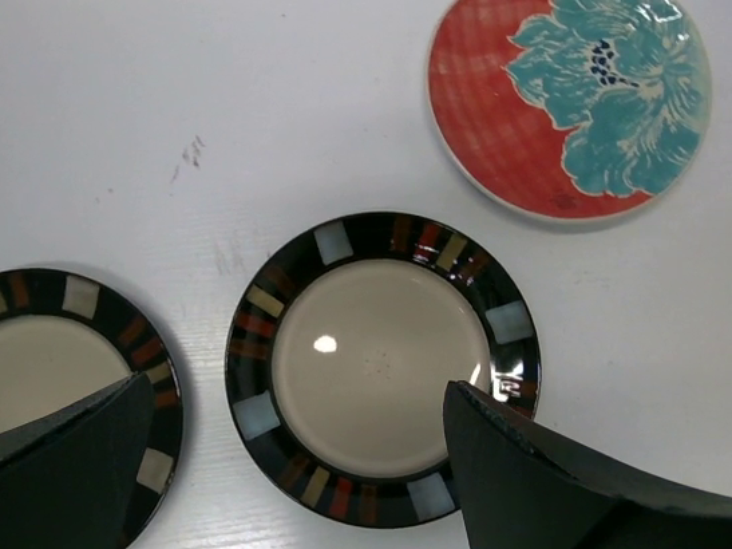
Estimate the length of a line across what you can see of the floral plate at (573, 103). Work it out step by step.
Real span ≈ 20.6 cm
Opposite edges: (434, 110), (709, 110)
Span in the image = 709 - 434 = 275 px
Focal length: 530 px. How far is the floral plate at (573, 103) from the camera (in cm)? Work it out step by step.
Depth = focal length × real span / span in the image = 530 × 20.6 / 275 = 39.7 cm
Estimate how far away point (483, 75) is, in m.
0.409
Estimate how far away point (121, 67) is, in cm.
42.5
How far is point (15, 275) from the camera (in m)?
0.381
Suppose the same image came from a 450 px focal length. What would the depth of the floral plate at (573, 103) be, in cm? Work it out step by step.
Depth = focal length × real span / span in the image = 450 × 20.6 / 275 = 33.7 cm
